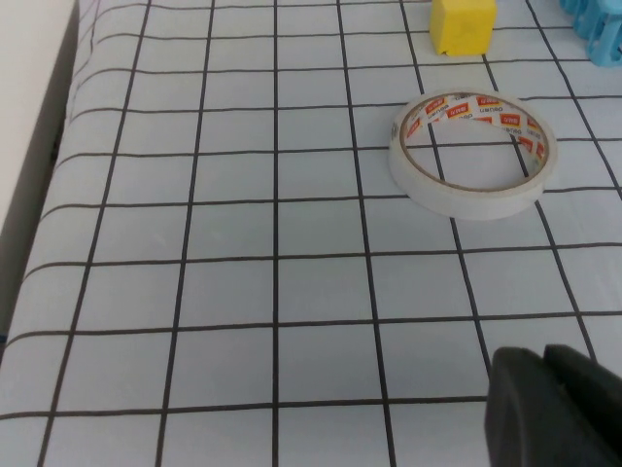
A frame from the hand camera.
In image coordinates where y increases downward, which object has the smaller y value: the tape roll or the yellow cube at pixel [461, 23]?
the yellow cube
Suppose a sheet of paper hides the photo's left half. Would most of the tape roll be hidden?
no
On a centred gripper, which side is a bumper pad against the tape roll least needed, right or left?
left
